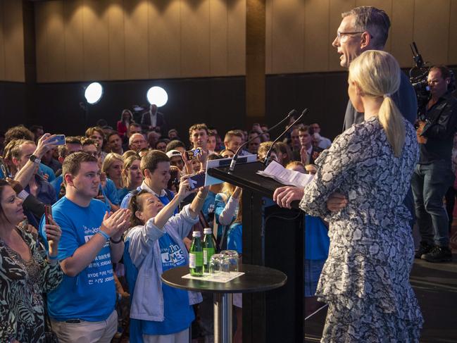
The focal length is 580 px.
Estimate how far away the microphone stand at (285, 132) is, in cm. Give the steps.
Endpoints: (306, 108), (264, 163)
Physical span ≈ 31.8 cm
Span in pixels = √((306 - 264)² + (163 - 108)²) = 69 px
Depth = focal length · physical span / span in pixels = 580 · 31.8 / 69 = 267.3 cm
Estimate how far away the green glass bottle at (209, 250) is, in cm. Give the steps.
Endpoints: (208, 227), (208, 271)
Physical span ≈ 18.4 cm
Span in pixels = 271 - 227 = 44 px
Depth = focal length · physical span / span in pixels = 580 · 18.4 / 44 = 242.5 cm
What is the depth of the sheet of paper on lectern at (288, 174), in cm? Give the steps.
Endpoints: (257, 172), (313, 177)
Physical span ≈ 23.0 cm
Span in pixels = √((313 - 257)² + (177 - 172)²) = 56 px
Depth = focal length · physical span / span in pixels = 580 · 23.0 / 56 = 238.2 cm
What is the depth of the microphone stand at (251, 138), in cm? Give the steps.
Endpoints: (229, 167), (293, 109)
Physical span ≈ 37.5 cm
Span in pixels = √((293 - 229)² + (167 - 109)²) = 86 px
Depth = focal length · physical span / span in pixels = 580 · 37.5 / 86 = 252.9 cm
